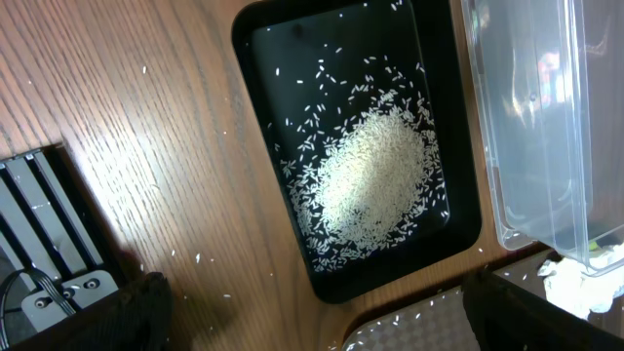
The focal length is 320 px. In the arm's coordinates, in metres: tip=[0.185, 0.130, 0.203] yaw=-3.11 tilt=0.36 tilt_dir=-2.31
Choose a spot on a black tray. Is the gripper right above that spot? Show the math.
Black tray: at (285, 29)
Spot straight below the gripper: (255, 167)
Gap right in the picture ≈ 0.029 m
Gap up in the picture ≈ 0.123 m
Picture right, in the arm's axes = (cos(yaw), sin(yaw)) = (cos(-3.11), sin(-3.11)) = (-1.000, -0.032)
Picture up, in the arm's axes = (-sin(yaw), cos(yaw)) = (0.032, -1.000)
Move = gap right × picture right + gap up × picture up = 0.029 × (-1.000, -0.032) + 0.123 × (0.032, -1.000) = (-0.025, -0.124) m
Goal = tip + move = (0.185, 0.130) + (-0.025, -0.124) = (0.160, 0.006) m
Length of the move = √((-0.025)² + (-0.124)²) = 0.126 m
Lined up (within 0.02 m)? 0.126 ≥ 0.02, so no
